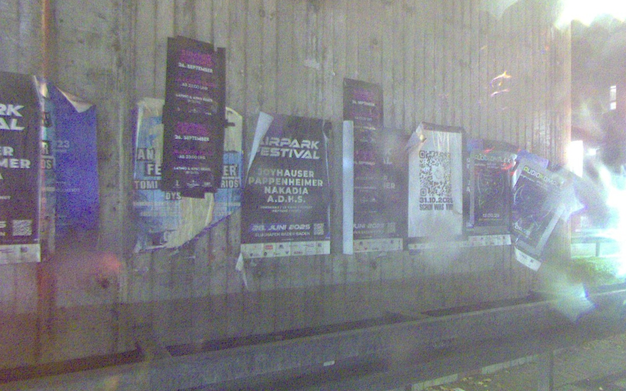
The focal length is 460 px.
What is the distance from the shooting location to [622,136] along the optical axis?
135 feet

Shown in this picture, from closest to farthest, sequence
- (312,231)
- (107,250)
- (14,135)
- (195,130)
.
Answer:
(14,135), (107,250), (195,130), (312,231)

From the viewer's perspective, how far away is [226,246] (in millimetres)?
2666

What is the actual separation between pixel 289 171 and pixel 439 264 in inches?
55.9

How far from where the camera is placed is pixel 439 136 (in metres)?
3.50

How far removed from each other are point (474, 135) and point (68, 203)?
2858 mm

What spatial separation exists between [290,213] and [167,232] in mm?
733

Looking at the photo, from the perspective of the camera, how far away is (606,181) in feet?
137

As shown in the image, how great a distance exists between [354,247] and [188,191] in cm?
115

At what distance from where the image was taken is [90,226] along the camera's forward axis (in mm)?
2383

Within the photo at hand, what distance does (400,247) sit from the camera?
3295mm

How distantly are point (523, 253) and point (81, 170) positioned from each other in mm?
3277

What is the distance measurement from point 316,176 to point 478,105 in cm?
160

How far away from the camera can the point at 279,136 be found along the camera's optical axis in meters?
2.85

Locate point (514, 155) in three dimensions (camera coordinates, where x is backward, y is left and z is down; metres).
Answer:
(-3.73, -1.67, -0.32)

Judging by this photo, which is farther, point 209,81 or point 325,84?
point 325,84

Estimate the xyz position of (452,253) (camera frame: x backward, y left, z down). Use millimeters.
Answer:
(-3547, -1092, 433)

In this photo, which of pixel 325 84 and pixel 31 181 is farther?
pixel 325 84

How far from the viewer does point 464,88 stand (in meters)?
3.64

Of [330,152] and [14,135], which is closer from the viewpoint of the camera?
[14,135]

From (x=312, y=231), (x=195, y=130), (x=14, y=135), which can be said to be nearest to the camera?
(x=14, y=135)

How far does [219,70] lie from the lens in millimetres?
2645

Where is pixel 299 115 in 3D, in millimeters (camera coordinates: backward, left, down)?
(-2903, 78, -480)
